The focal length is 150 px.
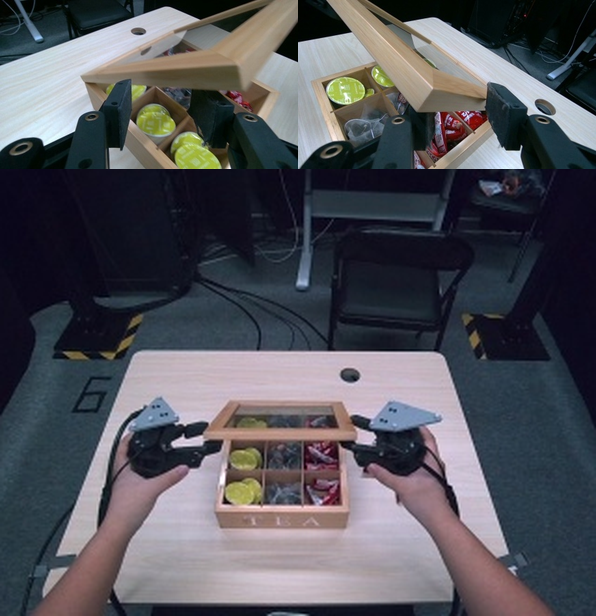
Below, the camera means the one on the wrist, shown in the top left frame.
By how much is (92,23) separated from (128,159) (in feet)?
3.069

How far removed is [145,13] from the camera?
5.368 feet

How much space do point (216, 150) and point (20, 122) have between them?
1.067ft

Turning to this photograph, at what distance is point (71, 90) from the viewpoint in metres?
0.319

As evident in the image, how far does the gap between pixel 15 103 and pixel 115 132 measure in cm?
32.2

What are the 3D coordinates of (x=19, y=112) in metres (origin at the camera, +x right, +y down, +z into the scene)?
(-0.238, 0.051, 0.278)

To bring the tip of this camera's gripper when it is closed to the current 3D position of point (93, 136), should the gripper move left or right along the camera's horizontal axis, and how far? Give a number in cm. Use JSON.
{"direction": "left", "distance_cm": 3.1}

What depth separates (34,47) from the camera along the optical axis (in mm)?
1400

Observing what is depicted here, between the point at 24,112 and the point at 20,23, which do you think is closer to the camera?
the point at 24,112

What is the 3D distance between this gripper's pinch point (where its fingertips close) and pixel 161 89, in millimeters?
143

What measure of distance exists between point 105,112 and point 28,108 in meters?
0.296

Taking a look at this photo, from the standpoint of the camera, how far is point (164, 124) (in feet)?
0.680

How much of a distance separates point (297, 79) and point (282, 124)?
180 millimetres

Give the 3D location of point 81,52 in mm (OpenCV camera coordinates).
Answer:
(-180, -86, 408)

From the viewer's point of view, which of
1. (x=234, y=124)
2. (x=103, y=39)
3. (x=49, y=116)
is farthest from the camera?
(x=103, y=39)

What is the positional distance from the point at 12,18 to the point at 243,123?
2.367 meters

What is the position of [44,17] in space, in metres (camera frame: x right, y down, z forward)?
(-1.237, -0.792, 1.782)

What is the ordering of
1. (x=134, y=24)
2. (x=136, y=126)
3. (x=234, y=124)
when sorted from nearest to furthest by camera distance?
(x=234, y=124) → (x=136, y=126) → (x=134, y=24)

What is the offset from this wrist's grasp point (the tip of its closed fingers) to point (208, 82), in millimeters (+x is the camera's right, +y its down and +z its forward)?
(20, -8, -37)

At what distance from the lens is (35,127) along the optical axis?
26.1 centimetres

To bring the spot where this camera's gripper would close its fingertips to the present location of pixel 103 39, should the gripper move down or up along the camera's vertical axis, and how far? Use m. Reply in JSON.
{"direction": "up", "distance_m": 0.141}

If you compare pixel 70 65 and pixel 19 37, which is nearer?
pixel 70 65

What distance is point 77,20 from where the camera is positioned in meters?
0.954

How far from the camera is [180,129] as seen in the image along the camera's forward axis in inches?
8.14

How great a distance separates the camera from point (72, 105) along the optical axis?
0.295m

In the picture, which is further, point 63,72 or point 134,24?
point 134,24

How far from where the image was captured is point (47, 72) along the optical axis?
1.150 feet
